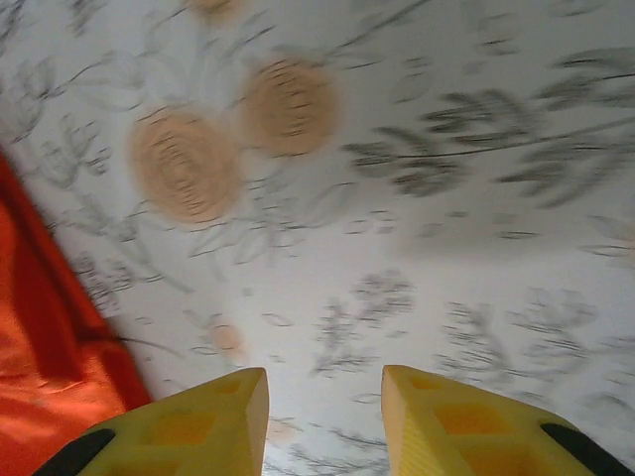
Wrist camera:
**Would point 553,300 be farther from the viewpoint than point 541,415?**
Yes

**Would point 489,336 be farther from the viewpoint than point 278,432?**
No

**Would point 564,240 be farther from the viewpoint than point 190,340?**
No

**What's the range from the camera to point 617,74? Report lengths in cm.**
In camera coordinates, point 617,74 has a depth of 9.0 cm.

**Estimate the distance that separates point 617,74 and point 564,240. Report lengths in cm.**
Measured in 3D, the distance from point 617,74 to point 564,240 is 4.3 cm.

**In the actual world, point 190,340 is how far from point 278,432? Report lengths in cm.**
Point 278,432 lies at a distance from point 190,340 of about 5.4 cm.

